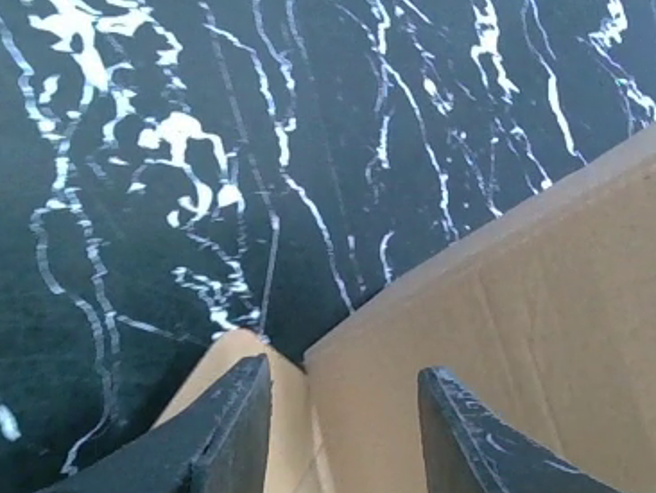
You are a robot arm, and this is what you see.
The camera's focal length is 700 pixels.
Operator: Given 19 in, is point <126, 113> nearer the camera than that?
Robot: Yep
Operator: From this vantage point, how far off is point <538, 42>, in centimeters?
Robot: About 40.4 cm
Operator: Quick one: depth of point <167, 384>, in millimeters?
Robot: About 222 mm
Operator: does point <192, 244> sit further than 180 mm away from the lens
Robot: Yep
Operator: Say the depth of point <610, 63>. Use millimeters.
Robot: About 438 mm
